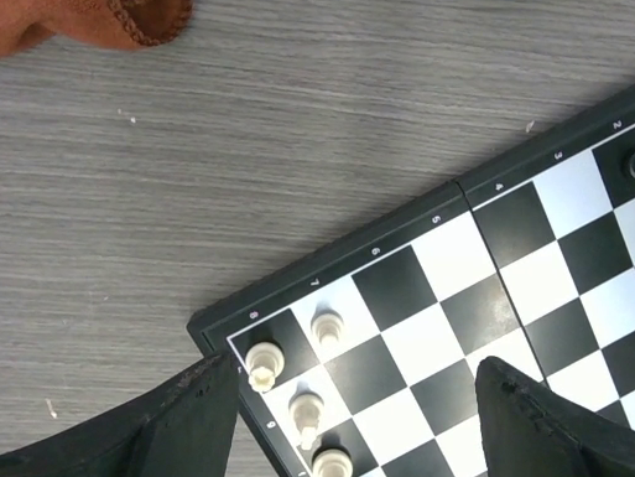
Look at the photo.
* **the white pawn at column 264, row 358 sideways distance from gripper (centimetres; count right as positive):** -4.3
* **gripper advance to level with the board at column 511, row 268 (centimetres):** 9.5
* **the board left-right relation to gripper:** right
* **the white pawn at column 264, row 358 forward distance from tips along the gripper's axis (centimetres):** 5.4
